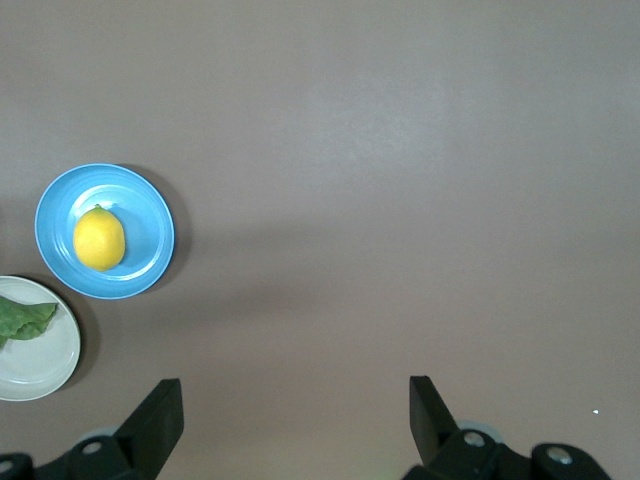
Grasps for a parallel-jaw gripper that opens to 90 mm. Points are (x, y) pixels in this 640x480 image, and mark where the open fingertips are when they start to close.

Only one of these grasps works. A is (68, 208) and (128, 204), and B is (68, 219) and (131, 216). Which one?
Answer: B

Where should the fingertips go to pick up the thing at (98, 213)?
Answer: [[72, 240], [131, 232]]

